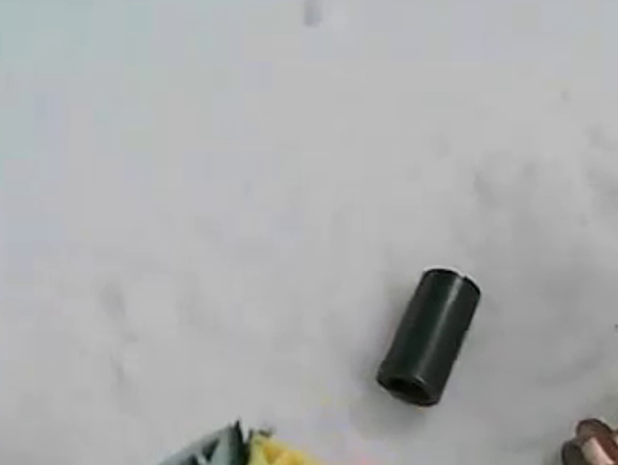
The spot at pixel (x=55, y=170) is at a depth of 26.1 cm.
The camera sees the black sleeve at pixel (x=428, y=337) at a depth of 21.2 cm.
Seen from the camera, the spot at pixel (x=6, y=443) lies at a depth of 21.7 cm.
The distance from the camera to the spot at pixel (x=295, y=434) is 21.4 cm.
